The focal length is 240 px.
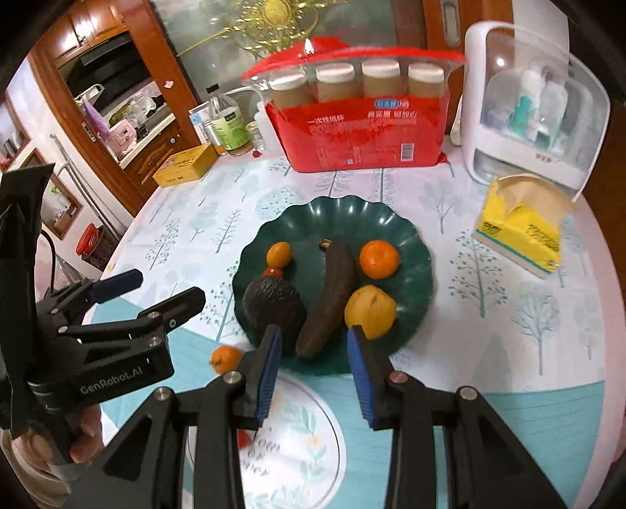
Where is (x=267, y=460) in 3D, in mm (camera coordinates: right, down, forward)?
(-51, 209, 197)

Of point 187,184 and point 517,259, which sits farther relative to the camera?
point 187,184

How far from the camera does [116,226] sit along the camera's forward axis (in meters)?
1.181

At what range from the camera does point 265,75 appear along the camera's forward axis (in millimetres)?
258

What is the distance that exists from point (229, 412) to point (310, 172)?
0.421m

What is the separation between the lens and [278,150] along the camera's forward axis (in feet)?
1.562

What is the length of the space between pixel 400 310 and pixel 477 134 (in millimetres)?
286

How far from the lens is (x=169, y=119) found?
1153 millimetres

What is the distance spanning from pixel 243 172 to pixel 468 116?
1.495 feet

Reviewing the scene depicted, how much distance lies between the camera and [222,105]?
423mm

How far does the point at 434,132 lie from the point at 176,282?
49.0 cm

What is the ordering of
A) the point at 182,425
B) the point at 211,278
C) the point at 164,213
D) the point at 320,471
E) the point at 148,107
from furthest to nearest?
the point at 148,107 > the point at 164,213 > the point at 211,278 > the point at 320,471 > the point at 182,425

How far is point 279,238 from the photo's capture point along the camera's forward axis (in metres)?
0.332

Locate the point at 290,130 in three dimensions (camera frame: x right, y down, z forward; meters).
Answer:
(-0.037, -0.217, 0.327)

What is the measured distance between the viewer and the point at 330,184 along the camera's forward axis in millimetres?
392

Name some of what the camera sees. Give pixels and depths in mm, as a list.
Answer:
- dark green scalloped plate (344,219): 328 mm
- yellow lemon (370,311): 211 mm
- white printed plate (305,443): 203 mm
- small orange (226,359): 237 mm
- blackened banana (333,290): 243 mm
- dark avocado (274,305): 236 mm

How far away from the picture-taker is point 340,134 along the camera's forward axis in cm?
32.9
